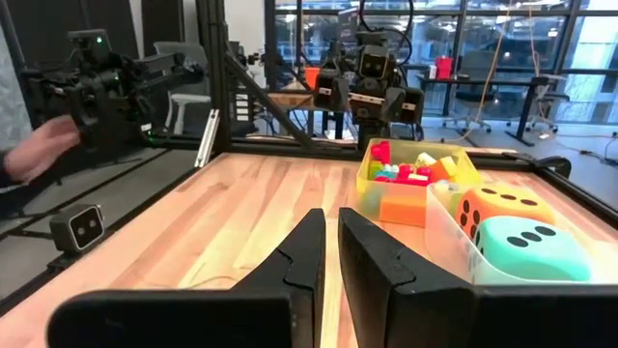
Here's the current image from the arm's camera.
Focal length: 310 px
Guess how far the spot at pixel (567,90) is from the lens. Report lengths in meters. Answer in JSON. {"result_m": 3.8}
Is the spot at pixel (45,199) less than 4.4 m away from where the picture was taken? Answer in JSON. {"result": true}
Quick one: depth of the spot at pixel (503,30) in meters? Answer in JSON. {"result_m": 3.7}
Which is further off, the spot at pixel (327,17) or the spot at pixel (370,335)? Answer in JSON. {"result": "spot at pixel (327,17)"}
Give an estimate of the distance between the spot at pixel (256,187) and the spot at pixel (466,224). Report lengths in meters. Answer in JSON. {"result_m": 0.4}
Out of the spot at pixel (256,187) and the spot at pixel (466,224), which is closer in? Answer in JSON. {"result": "spot at pixel (466,224)"}
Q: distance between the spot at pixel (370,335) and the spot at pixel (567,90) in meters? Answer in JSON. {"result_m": 5.0}
